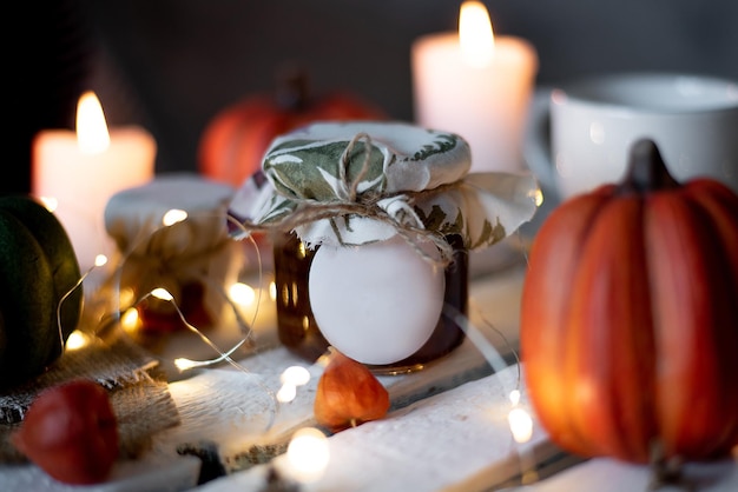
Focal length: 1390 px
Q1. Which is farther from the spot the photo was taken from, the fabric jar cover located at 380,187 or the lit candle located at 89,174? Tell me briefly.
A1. Farther: the lit candle

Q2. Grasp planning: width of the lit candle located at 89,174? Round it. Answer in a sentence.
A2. I'd put it at 5 cm.

